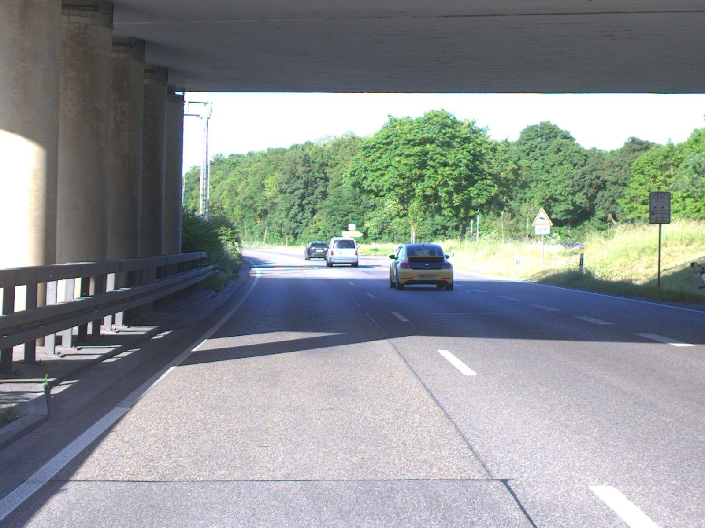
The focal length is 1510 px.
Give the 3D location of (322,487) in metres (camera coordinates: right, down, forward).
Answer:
(-0.19, 1.42, 9.62)

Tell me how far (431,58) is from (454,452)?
824 inches

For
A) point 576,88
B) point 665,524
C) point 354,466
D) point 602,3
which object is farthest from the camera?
point 576,88

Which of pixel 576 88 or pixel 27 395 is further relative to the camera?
pixel 576 88

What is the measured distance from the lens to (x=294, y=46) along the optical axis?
99.1 feet

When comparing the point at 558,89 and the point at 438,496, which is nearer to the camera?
the point at 438,496

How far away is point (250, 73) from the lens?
118ft

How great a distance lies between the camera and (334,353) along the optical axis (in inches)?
850

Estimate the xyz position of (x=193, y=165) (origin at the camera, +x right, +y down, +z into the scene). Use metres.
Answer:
(-4.34, -2.67, 41.15)

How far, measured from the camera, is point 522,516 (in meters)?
8.56

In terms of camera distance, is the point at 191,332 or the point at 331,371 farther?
the point at 191,332

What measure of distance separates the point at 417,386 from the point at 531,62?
53.4ft

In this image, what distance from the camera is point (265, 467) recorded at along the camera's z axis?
1048 cm

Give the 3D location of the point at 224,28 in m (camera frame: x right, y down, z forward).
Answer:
(-2.38, -4.33, 27.91)

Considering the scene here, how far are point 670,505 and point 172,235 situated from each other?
27644 mm

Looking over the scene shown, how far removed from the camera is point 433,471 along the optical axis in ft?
33.7

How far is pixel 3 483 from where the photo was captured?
970 cm

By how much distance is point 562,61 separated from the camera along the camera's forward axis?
31025 mm

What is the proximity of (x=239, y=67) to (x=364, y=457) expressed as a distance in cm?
2465

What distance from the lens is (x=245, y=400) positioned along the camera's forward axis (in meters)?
15.0

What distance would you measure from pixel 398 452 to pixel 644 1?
13515 mm

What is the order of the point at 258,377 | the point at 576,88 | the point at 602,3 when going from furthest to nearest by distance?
the point at 576,88, the point at 602,3, the point at 258,377

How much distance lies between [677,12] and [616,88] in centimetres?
1209
